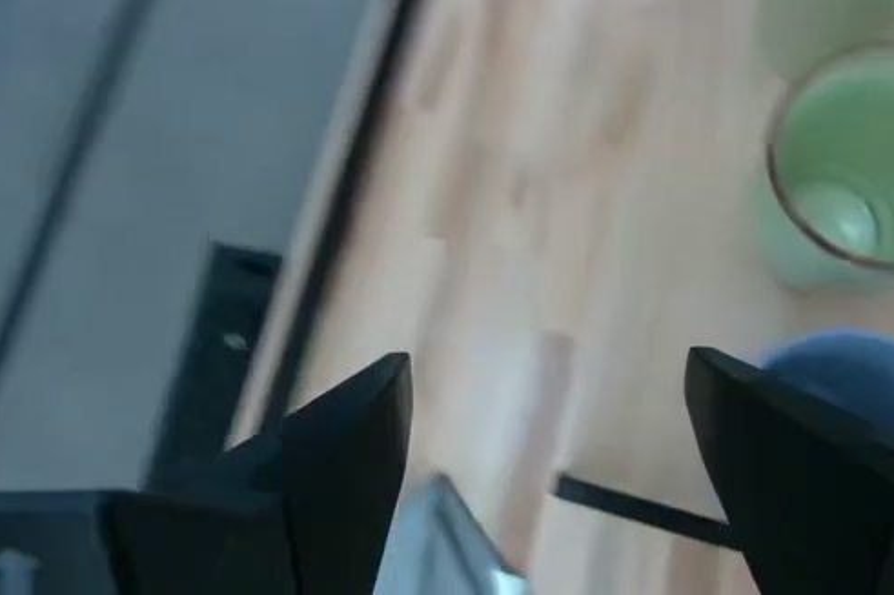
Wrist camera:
Aligning the claw with the green mug located at x=856, y=159 in the gripper's own frame takes 18.2 centimetres right and 0.7 centimetres up.
The approach-axis offset between the TCP and the green mug located at x=856, y=159 is 21.6 centimetres.
